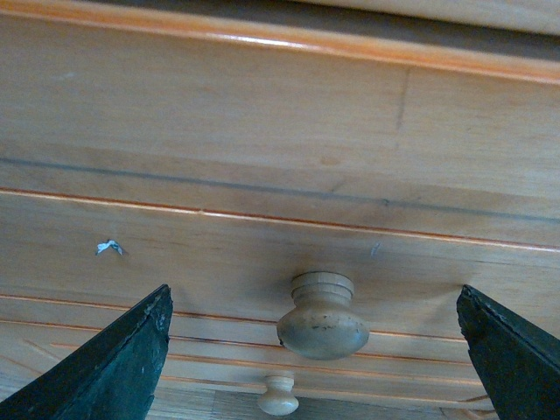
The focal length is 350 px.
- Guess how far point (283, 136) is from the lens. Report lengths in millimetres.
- 61 mm
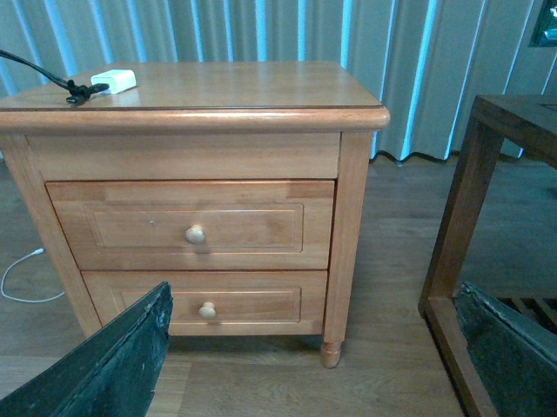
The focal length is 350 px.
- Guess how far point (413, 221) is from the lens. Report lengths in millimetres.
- 1140 mm
